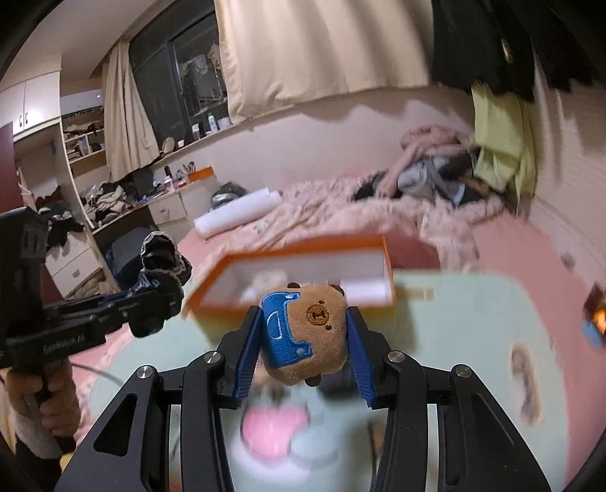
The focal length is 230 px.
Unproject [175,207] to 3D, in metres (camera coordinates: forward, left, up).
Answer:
(1.377, 0.845, 0.308)

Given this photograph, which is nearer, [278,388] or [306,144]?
[278,388]

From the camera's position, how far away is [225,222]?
123.0 centimetres

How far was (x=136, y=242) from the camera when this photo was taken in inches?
61.04

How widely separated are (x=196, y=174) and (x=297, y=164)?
72.1 cm

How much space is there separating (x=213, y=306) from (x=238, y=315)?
3.1cm

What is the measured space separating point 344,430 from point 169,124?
2.305 meters

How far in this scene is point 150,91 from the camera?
146.4 cm

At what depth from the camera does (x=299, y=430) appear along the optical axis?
0.160 meters

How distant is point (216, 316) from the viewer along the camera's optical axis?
0.248 metres

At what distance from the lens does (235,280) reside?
37.1 centimetres

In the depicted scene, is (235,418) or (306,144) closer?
(235,418)

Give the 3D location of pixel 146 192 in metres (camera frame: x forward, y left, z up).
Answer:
(1.707, 1.398, 0.554)

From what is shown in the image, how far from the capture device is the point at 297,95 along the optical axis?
3.727 feet

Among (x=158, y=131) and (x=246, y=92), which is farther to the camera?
(x=158, y=131)

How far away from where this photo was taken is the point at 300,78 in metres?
1.072

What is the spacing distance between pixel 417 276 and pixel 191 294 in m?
0.312

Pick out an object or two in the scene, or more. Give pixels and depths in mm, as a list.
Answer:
- plush bear (311,329): 102 mm
